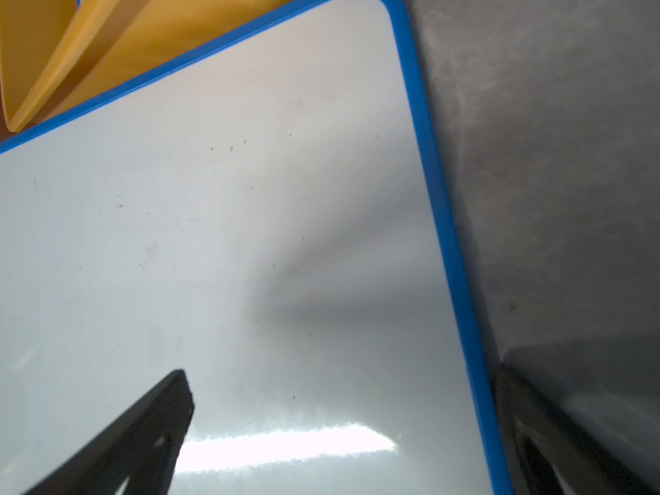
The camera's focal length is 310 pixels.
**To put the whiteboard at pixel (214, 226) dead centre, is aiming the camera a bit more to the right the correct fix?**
no

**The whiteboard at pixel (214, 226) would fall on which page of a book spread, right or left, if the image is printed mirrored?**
right

